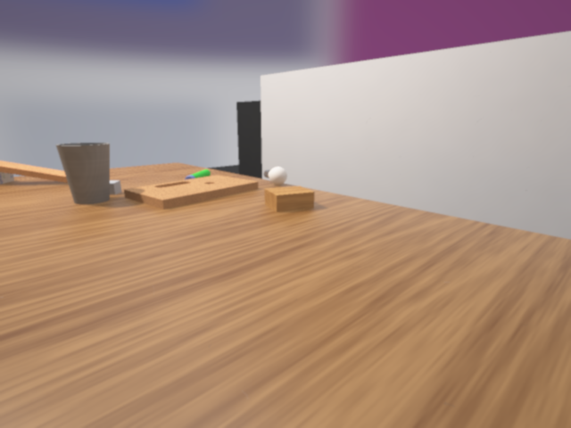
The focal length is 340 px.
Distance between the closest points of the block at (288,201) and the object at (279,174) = 125 millimetres
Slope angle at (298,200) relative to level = 90 degrees
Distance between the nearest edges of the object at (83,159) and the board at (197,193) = 20 millimetres
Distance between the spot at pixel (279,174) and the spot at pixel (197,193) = 179 millimetres
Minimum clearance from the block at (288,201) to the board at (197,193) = 90 millimetres
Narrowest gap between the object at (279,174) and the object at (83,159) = 274 millimetres
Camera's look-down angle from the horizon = 16 degrees
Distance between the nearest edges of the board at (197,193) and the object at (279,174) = 38 millimetres
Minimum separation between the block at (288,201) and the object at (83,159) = 244 millimetres
